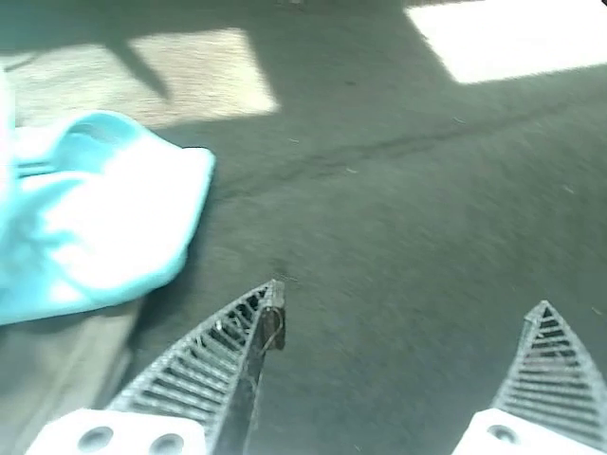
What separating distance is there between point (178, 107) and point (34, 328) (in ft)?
0.48

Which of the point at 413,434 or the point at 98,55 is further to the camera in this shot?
the point at 98,55

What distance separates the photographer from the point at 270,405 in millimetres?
190

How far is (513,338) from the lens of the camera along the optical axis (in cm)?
22.1

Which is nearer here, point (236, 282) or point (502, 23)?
point (236, 282)

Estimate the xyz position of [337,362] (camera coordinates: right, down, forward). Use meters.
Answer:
(0.018, 0.067, 0.204)

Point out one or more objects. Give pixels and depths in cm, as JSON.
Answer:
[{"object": "cyan shirt", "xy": [85, 228], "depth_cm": 19.8}]

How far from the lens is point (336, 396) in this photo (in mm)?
196

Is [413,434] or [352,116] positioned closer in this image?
[413,434]

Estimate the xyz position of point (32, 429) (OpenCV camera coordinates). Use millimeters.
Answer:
(-107, 84, 172)

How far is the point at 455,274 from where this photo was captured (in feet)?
0.77

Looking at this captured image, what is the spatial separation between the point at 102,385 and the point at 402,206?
0.18m

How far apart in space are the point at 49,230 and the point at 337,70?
21.1 cm

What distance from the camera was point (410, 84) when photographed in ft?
1.01

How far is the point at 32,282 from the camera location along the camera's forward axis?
0.18 meters

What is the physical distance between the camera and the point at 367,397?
19.7 cm

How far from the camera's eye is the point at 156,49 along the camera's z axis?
0.961 feet

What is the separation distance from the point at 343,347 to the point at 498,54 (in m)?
0.27
